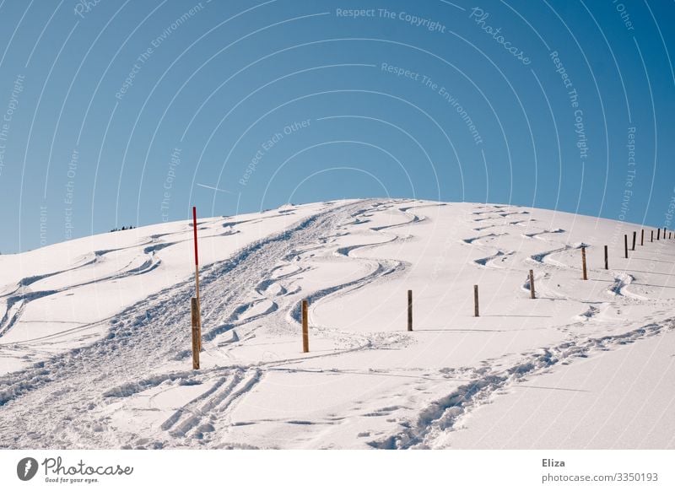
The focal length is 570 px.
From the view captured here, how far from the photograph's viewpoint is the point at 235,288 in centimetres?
2617

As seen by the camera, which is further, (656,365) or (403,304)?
(403,304)

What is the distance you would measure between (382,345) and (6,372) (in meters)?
9.19

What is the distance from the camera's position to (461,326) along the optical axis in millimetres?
18438

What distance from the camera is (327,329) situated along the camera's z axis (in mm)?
18906

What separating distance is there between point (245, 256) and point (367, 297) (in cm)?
1129

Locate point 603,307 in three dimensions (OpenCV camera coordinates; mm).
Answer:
(9621, 2241, 20594)

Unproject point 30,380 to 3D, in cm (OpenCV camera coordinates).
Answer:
(-671, 294, 1247)

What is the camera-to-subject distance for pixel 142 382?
1169 centimetres

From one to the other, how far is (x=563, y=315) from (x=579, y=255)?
1710cm

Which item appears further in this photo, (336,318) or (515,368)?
(336,318)

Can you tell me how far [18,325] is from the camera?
20.1 meters

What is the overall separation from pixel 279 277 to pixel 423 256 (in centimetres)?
978

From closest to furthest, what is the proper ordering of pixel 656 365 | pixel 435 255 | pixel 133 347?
pixel 656 365, pixel 133 347, pixel 435 255

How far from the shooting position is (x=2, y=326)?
65.7 feet

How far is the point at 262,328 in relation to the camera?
764 inches

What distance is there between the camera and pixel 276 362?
13359 mm

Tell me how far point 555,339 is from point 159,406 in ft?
32.5

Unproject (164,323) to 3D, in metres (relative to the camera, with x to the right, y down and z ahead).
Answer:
(-6.05, 2.74, 19.98)

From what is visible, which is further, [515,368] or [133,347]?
[133,347]

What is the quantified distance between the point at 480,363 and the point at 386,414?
13.8 ft

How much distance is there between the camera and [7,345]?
16.8 m

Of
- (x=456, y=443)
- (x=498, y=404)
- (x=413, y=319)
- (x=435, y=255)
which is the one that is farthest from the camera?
(x=435, y=255)
